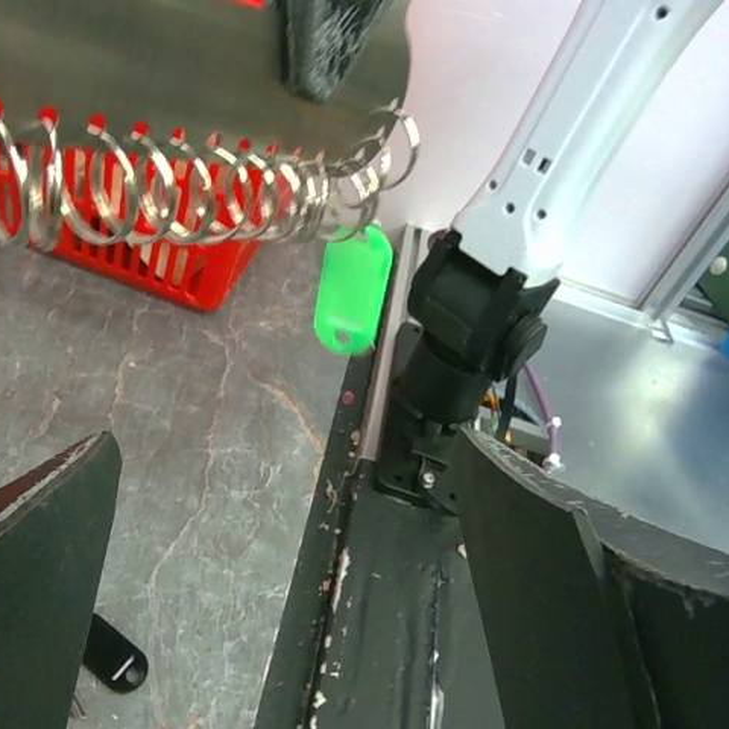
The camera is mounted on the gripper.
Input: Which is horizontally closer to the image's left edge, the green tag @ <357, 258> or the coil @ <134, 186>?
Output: The coil
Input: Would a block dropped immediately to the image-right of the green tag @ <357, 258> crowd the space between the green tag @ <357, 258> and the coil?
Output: No
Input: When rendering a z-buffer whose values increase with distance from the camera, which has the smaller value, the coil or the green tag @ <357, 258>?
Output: The coil
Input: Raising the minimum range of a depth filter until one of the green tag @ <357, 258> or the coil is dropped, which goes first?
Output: The coil
